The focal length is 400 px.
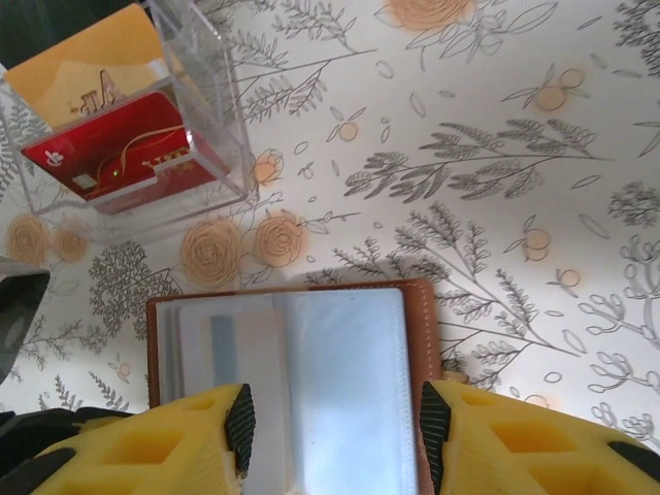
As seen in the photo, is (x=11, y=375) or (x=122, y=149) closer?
(x=122, y=149)

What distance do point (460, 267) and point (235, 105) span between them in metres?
0.145

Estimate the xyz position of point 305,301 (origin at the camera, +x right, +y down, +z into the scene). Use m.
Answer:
(-0.013, 0.026, 0.191)

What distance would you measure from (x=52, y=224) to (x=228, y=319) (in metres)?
0.152

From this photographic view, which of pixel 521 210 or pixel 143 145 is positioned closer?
pixel 521 210

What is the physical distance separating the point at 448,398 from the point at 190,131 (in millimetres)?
148

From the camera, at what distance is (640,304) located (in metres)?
0.156

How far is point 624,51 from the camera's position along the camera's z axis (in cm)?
16.1

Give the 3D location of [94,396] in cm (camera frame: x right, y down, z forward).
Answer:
(-14.6, 9.2, 24.4)

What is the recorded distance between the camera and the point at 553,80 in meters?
0.169

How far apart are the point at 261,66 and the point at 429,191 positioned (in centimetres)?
11.3

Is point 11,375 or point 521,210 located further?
point 11,375

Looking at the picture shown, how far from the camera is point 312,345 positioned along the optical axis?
188 millimetres

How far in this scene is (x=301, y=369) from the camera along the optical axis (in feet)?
0.625

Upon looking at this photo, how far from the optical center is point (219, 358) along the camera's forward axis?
8.01 inches

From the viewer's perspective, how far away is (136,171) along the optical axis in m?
0.207

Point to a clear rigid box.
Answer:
(134, 124)

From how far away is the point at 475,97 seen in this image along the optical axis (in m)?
0.179
